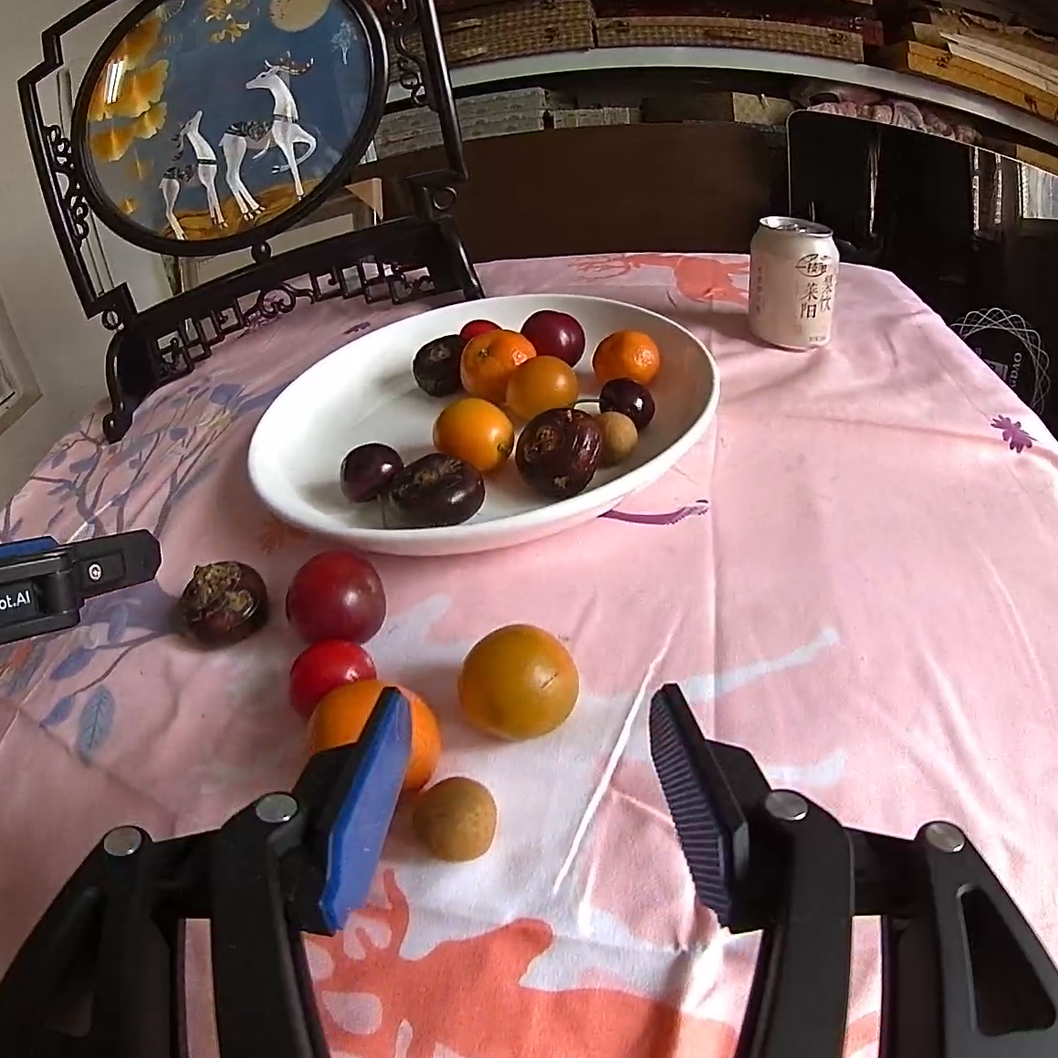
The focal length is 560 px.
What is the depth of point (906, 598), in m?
0.190
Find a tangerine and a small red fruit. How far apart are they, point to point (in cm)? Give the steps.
Tangerine: pixel (625, 354), depth ≈ 29.2 cm
Small red fruit: pixel (331, 663), depth ≈ 17.9 cm
Gap in the image plane ≈ 18.8 cm
Depth gap = 29.2 − 17.9 = 11.3 cm
Distance = √(gap in the image plane² + depth gap²) = √(18.8² + 11.3²) = 21.9 cm
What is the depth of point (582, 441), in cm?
23.4
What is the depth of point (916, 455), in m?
0.246
